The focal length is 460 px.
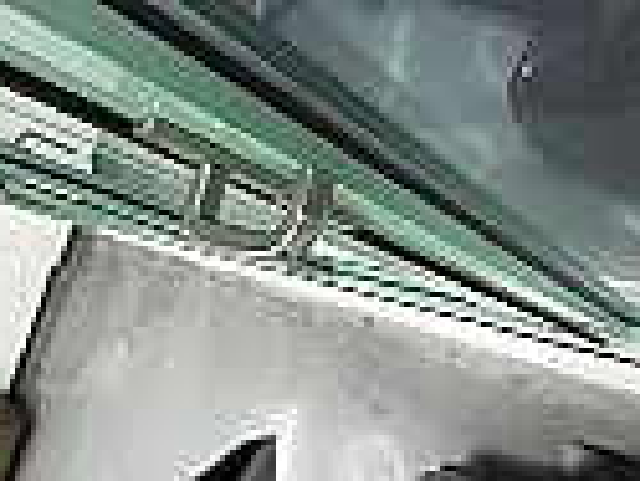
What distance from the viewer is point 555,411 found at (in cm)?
103.0

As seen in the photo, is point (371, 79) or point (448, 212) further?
point (448, 212)

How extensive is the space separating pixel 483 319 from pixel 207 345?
53.67 inches

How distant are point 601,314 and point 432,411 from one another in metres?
0.67

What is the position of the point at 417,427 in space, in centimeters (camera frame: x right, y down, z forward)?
(27.3, 52.4, 127.6)

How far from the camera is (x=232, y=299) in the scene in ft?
6.93

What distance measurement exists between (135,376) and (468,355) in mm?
1949

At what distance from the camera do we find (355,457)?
1.39 metres

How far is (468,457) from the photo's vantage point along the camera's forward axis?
1.15 m

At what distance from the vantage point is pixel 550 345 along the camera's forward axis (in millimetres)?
1077

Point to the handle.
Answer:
(253, 217)

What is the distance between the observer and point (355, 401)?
1456 millimetres

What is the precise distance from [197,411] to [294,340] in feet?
2.14

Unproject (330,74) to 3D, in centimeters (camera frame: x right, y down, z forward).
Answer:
(0.6, -9.1, 25.4)

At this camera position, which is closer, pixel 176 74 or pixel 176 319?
pixel 176 74

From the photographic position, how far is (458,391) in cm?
122.1

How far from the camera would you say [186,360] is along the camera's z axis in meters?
2.23

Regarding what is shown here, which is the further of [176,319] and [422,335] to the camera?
[176,319]
